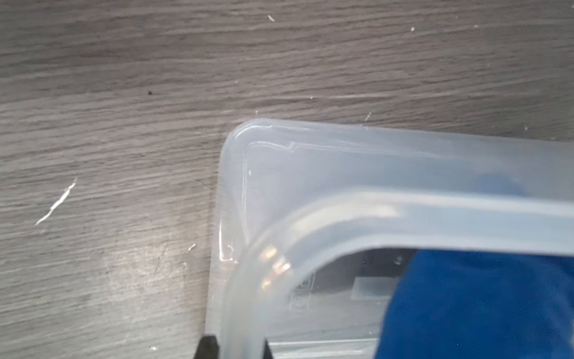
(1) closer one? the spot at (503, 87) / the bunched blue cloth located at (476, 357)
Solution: The bunched blue cloth located at (476, 357)
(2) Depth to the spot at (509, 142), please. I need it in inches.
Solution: 8.1 in
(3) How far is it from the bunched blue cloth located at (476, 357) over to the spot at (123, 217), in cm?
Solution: 13.7 cm
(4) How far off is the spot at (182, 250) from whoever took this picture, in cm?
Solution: 15.8 cm
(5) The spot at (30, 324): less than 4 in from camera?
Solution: No
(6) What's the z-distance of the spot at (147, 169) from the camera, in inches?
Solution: 5.5 in
